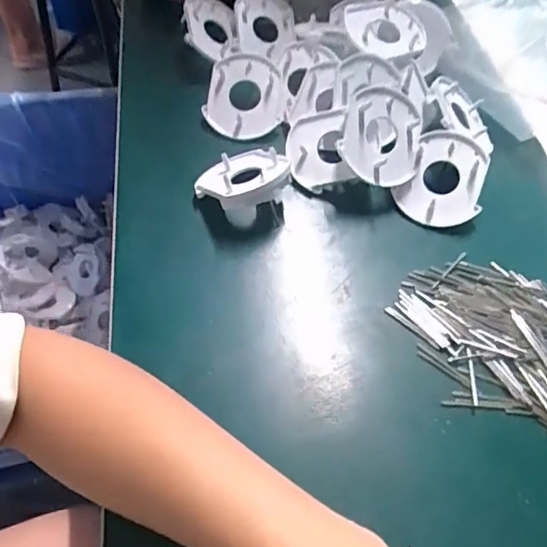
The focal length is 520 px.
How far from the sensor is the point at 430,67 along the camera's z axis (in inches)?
18.09

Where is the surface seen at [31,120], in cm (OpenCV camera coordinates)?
(-31.9, -20.1, 68.0)

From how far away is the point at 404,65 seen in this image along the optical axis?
0.427 metres

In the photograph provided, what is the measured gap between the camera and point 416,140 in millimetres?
384

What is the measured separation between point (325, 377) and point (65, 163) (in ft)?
1.925

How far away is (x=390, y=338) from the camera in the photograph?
1.071 ft

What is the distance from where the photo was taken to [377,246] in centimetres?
36.9

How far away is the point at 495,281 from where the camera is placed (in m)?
0.352

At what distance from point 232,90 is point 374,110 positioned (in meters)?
0.121

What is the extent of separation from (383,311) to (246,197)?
0.116 m

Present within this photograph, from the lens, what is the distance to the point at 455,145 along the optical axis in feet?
1.256

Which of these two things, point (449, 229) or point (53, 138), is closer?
point (449, 229)

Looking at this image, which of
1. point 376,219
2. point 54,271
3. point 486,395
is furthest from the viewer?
point 54,271

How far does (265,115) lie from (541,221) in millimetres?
227

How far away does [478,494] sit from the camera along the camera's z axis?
0.281 meters

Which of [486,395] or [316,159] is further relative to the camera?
[316,159]

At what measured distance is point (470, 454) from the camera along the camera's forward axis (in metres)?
0.289

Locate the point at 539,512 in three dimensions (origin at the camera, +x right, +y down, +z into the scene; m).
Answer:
(0.141, 0.127, 0.274)

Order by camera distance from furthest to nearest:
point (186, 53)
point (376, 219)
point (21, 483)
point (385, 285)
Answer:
1. point (21, 483)
2. point (186, 53)
3. point (376, 219)
4. point (385, 285)

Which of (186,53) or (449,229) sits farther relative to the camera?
(186,53)

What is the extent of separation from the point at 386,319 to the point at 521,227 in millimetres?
130

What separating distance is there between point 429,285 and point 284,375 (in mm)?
118

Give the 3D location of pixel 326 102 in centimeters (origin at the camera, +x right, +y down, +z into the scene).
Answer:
(4.3, -13.9, 42.1)
